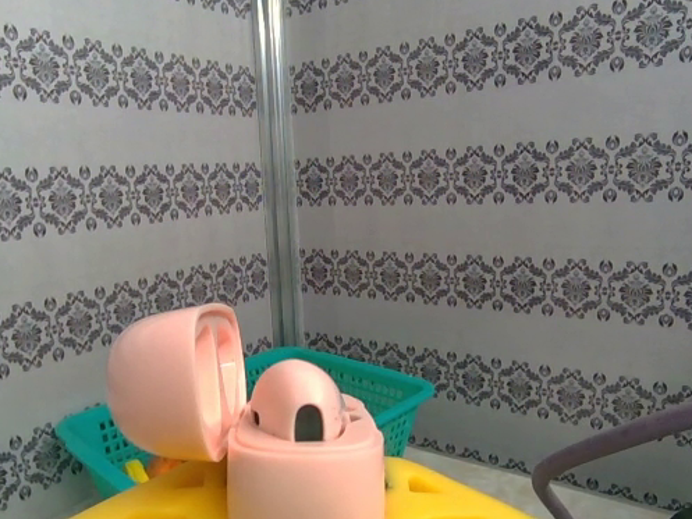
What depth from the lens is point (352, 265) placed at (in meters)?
0.803

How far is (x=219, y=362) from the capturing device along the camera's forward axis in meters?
0.074

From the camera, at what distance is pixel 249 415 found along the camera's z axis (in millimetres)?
70

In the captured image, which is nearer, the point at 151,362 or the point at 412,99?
the point at 151,362

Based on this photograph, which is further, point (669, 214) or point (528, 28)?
point (528, 28)

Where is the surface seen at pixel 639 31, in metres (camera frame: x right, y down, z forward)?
(0.293, -0.227, 0.581)

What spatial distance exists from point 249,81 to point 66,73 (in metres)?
0.289

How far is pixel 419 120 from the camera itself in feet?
2.349

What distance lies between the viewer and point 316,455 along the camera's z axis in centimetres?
6.1

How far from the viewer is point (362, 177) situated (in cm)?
77.2

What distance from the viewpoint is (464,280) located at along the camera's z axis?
0.717 meters

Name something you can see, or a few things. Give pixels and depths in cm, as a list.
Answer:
- pale pink charging case (301, 508): 5.9 cm

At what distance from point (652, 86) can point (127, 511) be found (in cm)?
64.8

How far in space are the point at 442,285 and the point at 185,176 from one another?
0.364 m

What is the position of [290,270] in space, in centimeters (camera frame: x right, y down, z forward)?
(-8.7, 1.8, 84.6)

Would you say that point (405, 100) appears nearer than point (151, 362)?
No

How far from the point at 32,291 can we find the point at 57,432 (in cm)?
14.7

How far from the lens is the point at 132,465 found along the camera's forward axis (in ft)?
1.612
